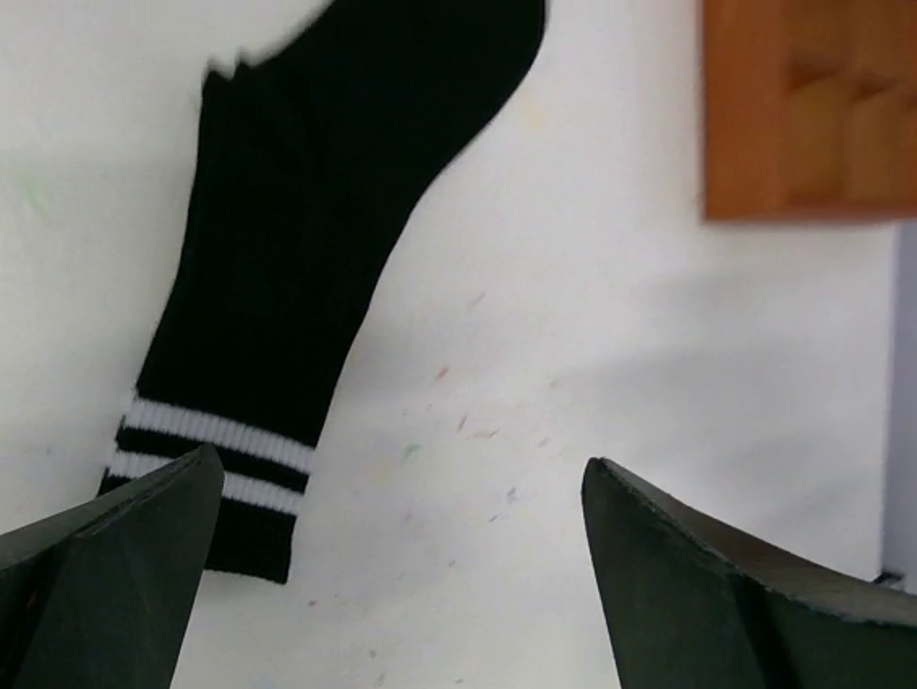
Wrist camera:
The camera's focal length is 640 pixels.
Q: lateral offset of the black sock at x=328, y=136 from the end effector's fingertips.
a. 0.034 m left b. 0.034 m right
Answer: a
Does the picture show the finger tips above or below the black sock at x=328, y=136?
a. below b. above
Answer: a
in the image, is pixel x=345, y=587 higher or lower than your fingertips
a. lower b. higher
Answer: a
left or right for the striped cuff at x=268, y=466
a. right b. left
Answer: b
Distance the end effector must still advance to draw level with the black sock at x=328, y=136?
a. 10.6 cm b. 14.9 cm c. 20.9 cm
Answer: b
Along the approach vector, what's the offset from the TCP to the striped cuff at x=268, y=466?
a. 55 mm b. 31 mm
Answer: a
